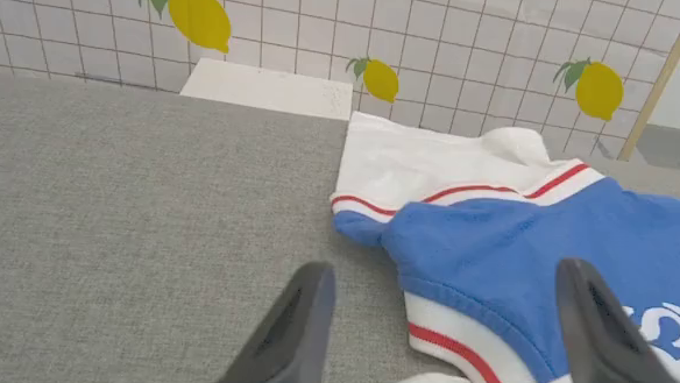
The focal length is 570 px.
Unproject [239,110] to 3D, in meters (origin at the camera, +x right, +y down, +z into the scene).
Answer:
(-0.058, -0.048, 0.356)

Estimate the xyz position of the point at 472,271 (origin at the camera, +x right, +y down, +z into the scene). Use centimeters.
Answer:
(5.3, 3.2, 22.7)

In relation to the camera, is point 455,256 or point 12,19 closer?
point 455,256

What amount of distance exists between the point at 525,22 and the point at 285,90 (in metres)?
0.334

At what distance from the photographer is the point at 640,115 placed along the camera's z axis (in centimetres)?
82.7

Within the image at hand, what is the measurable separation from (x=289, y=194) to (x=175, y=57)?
61.1 centimetres

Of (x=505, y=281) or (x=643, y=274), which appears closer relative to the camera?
(x=505, y=281)

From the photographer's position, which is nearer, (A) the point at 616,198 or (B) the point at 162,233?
(B) the point at 162,233

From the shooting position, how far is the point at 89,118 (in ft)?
1.073

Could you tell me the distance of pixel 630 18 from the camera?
2.443 feet

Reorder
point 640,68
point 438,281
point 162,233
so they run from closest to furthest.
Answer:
point 438,281, point 162,233, point 640,68

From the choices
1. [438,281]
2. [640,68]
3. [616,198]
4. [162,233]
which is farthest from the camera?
[640,68]

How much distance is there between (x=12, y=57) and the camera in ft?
2.773

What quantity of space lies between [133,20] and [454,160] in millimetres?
618

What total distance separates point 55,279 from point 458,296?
0.503 ft

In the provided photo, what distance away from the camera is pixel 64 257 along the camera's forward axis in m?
0.241

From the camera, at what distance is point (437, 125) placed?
86.7 centimetres

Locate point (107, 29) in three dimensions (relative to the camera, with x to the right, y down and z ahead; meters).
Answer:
(-0.301, -0.211, 0.819)

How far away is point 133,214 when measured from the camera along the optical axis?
0.266 m

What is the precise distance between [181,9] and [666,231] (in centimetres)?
67.8

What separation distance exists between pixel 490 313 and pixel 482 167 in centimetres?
12.9

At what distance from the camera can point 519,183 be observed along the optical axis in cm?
30.5

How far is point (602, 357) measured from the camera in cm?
8.1
